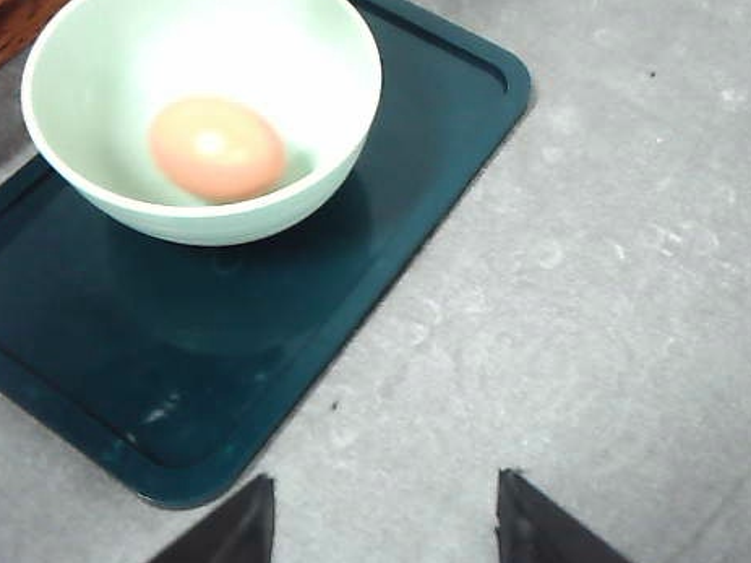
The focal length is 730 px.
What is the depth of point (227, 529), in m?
0.102
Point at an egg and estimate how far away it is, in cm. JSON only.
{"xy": [218, 148], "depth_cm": 28.4}
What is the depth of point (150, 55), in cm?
31.6
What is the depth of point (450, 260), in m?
0.320
